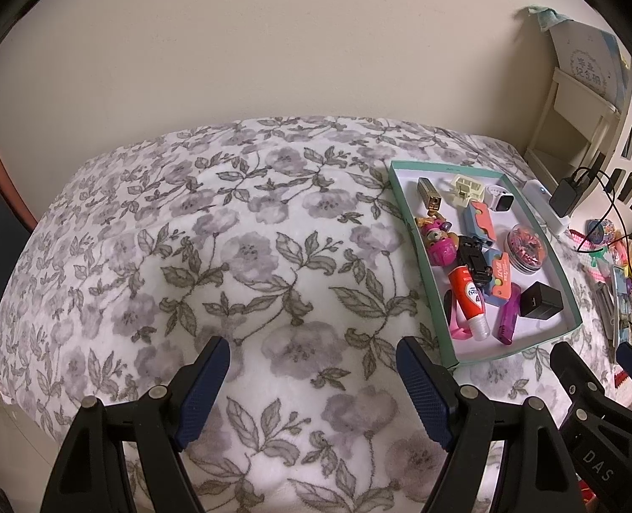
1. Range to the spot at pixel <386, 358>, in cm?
22.2
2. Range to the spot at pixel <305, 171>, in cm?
38.5
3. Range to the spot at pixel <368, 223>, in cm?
31.9
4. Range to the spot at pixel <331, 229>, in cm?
31.5
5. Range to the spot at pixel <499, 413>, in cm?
5.9
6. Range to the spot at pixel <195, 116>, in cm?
51.8
